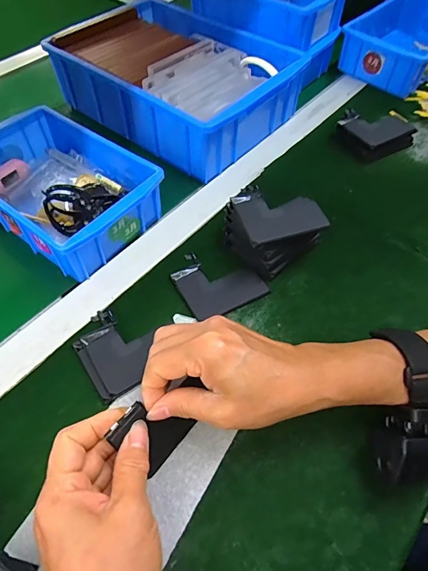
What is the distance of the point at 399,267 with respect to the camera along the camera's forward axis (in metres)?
0.396

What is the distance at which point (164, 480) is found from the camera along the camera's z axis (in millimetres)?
284

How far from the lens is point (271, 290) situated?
37.6 centimetres

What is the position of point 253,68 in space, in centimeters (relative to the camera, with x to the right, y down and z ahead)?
(5.0, -27.2, 48.9)

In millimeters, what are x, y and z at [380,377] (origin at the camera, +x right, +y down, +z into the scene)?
(112, 61, 260)

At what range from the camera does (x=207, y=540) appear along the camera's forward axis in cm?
26.0

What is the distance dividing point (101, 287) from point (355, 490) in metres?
0.273

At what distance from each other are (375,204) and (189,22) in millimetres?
377

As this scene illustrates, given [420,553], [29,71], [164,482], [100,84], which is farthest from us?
[29,71]

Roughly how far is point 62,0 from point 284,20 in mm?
553

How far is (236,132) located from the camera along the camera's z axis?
1.480ft

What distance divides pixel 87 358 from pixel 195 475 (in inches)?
5.18

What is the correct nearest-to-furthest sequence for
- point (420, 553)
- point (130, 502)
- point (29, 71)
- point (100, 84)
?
point (130, 502), point (420, 553), point (100, 84), point (29, 71)

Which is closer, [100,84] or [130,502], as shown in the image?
[130,502]

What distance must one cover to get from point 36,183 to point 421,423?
17.61 inches

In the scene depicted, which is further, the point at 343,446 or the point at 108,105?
the point at 108,105

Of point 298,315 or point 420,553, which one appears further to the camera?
point 420,553

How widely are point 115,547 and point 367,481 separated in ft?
0.596

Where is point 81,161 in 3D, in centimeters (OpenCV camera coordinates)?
(-15.6, -14.6, 45.7)

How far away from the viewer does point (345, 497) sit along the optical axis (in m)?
0.276

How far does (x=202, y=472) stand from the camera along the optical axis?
0.940ft

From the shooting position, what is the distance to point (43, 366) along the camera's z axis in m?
0.335

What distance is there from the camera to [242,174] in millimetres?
475
